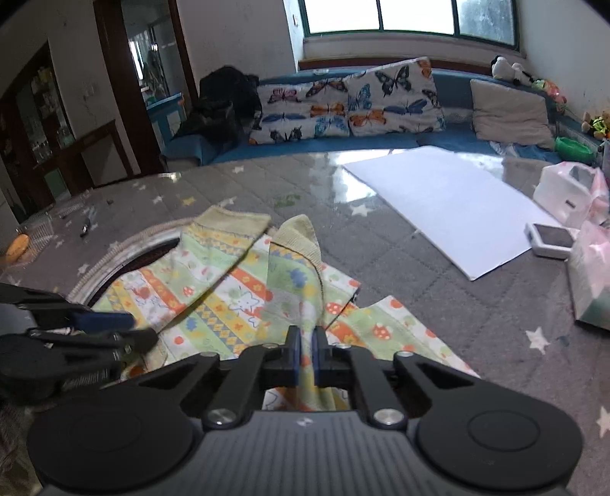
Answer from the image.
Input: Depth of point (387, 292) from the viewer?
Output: About 8.9 inches.
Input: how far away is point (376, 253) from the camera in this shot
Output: About 10.4 inches.
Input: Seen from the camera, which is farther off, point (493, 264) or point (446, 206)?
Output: Point (446, 206).
